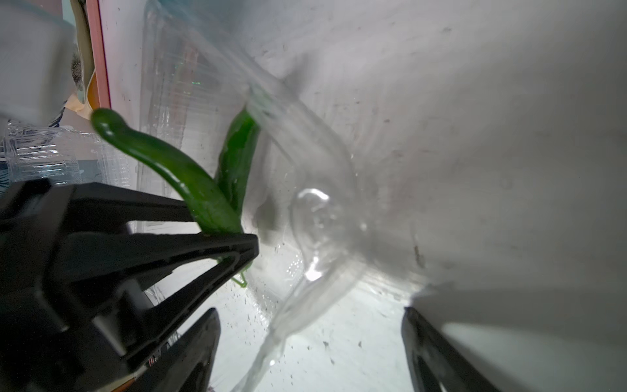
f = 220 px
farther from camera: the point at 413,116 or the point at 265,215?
The point at 265,215.
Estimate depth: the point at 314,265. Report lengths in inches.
4.8 inches.
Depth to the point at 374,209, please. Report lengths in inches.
3.7 inches.
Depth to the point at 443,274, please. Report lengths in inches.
3.2 inches.
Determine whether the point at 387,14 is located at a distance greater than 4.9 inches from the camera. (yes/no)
No.
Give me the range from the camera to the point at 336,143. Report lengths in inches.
3.8 inches.
